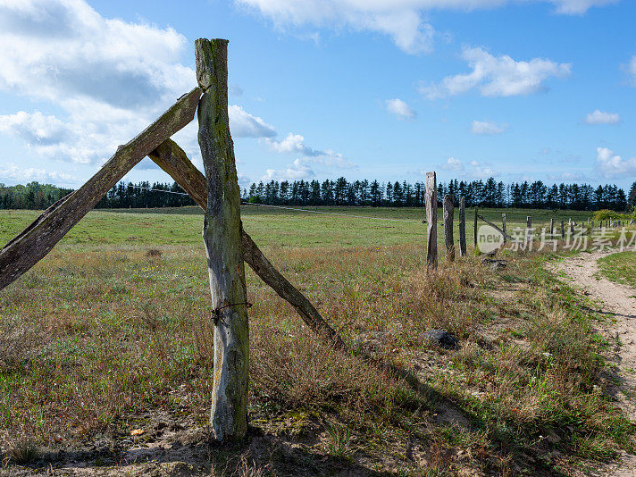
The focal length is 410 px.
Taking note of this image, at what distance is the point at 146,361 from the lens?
5440 mm

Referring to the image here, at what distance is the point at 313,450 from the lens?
156 inches

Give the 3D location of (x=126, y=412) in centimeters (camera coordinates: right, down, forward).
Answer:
(-207, 188, 439)

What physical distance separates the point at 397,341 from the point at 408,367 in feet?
3.13

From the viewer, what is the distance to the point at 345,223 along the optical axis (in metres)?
60.1

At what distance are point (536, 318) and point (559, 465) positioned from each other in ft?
14.3

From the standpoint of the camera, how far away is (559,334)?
696cm

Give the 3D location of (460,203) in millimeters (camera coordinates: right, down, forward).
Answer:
(5498, -1359, 15689)

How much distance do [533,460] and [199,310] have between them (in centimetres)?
605

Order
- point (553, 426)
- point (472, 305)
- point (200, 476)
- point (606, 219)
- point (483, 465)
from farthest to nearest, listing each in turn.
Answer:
point (606, 219) > point (472, 305) > point (553, 426) > point (483, 465) > point (200, 476)

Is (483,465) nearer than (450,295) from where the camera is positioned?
Yes

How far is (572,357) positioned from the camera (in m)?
6.30

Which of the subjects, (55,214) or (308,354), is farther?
(308,354)

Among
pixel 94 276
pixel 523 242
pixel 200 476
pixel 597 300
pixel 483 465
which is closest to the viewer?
pixel 200 476

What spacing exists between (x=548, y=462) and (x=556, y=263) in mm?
14691

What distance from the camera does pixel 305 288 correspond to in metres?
10.9

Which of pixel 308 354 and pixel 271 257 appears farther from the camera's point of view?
pixel 271 257

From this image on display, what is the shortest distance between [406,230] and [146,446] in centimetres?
4767

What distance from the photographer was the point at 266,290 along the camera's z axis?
998cm

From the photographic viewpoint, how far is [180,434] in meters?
4.03

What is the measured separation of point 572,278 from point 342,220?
54796 millimetres

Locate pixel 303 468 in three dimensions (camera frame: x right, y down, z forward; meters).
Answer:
(-0.14, 2.12, 3.74)

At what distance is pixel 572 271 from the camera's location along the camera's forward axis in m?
15.1
